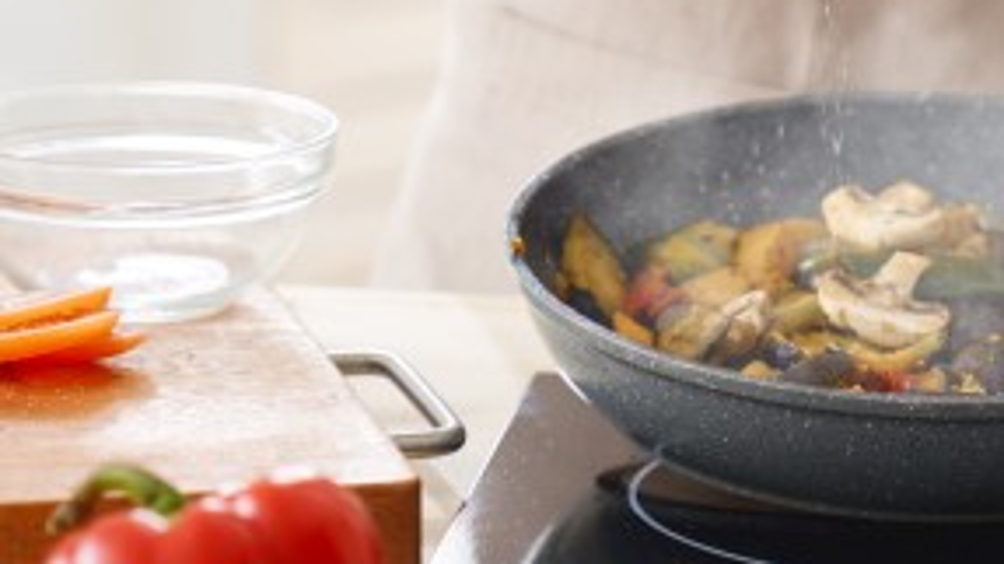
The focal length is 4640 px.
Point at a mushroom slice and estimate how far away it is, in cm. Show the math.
Location: (893, 218)
Edge pixels: (827, 215), (974, 218)
Span in the image = √((974 - 827)² + (218 - 215)²) = 147 px
Real span ≈ 4.9 cm
Distance from the camera = focal length × real span / span in the image = 4640 × 4.9 / 147 = 154.7 cm
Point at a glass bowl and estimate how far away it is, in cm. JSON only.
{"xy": [138, 187], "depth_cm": 160.7}
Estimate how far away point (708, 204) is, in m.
1.620
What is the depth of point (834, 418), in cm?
137.1
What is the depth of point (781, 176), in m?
1.628
